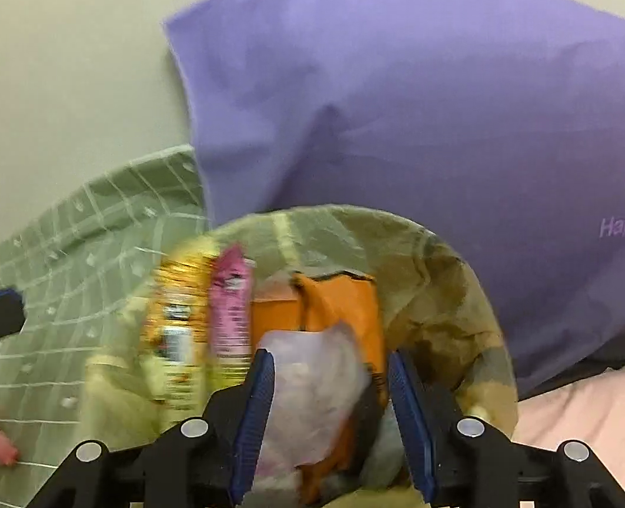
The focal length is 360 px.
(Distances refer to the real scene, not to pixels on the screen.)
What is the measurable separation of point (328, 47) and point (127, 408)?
30.1cm

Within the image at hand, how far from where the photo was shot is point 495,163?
289 mm

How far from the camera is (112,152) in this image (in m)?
0.408

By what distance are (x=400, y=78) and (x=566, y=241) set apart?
253 millimetres

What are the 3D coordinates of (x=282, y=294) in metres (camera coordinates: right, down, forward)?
(-0.018, 0.024, 0.211)

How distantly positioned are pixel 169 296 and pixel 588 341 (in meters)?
0.448

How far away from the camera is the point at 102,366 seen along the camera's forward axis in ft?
0.573

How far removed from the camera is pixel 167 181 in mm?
375

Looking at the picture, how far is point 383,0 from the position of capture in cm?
27.1

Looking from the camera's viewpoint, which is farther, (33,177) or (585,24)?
(33,177)

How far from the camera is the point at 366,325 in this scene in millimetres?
190

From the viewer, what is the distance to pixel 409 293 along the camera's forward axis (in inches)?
7.64

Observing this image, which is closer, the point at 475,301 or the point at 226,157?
the point at 475,301

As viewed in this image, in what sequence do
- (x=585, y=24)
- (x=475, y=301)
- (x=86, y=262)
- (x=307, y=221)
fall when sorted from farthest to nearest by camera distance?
(x=86, y=262)
(x=585, y=24)
(x=307, y=221)
(x=475, y=301)

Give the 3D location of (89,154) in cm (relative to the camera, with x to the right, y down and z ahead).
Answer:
(-29.9, -13.4, 40.4)

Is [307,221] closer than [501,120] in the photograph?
Yes

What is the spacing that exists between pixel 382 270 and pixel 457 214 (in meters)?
0.135

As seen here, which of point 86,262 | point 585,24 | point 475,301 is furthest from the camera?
point 86,262

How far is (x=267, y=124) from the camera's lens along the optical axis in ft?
0.984

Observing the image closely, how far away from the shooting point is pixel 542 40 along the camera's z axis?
0.258 meters

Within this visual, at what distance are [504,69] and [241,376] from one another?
12.72 inches

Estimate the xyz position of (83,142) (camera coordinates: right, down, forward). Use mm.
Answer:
(-304, -150, 393)

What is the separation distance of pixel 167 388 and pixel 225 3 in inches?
13.56
